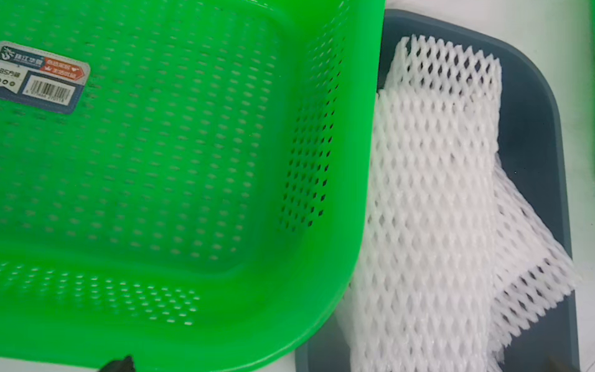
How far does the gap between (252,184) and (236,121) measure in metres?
0.04

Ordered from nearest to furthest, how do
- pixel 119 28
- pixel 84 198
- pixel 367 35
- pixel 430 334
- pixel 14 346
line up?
pixel 14 346 < pixel 430 334 < pixel 367 35 < pixel 84 198 < pixel 119 28

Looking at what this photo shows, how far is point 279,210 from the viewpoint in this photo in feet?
0.88

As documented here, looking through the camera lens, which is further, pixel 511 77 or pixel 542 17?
pixel 542 17

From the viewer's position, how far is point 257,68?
303 millimetres

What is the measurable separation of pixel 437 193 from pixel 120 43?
0.741 ft

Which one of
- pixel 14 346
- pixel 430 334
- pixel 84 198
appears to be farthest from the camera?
pixel 84 198

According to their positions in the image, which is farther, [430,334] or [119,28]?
[119,28]

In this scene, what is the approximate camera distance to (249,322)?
0.18 m

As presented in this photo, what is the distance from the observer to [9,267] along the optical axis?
0.753ft

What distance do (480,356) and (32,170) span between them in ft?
0.85

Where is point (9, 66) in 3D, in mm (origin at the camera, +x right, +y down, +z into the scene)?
(-174, -70, 268)

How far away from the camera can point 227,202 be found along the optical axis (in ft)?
0.91

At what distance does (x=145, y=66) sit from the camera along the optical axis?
0.29m

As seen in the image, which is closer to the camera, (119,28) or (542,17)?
(119,28)

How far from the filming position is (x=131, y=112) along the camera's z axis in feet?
0.91

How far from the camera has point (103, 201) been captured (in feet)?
0.87

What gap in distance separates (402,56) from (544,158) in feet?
0.41

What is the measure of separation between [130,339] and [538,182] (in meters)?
0.25

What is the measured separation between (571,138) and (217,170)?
30.1 centimetres

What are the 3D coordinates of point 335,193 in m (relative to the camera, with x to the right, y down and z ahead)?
(0.019, 0.003, 0.200)

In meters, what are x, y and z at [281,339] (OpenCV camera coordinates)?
(-0.005, 0.056, 0.175)

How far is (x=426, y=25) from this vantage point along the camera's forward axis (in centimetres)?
25.6
